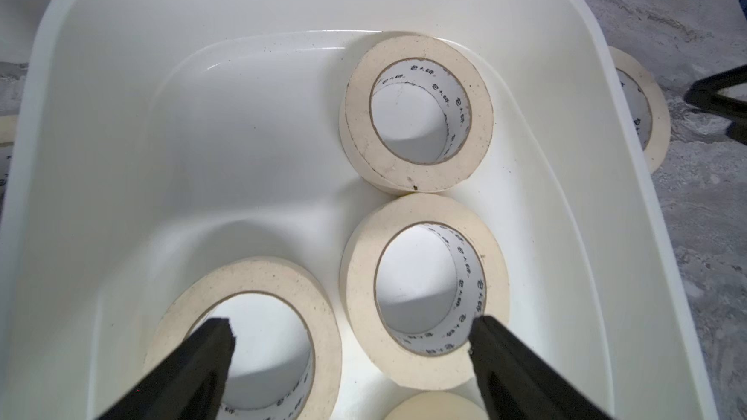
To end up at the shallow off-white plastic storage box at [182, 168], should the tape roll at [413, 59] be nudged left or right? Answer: left
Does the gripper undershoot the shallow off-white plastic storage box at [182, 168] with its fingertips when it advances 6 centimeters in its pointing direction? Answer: yes
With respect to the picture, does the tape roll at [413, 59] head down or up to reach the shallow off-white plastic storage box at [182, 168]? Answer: down
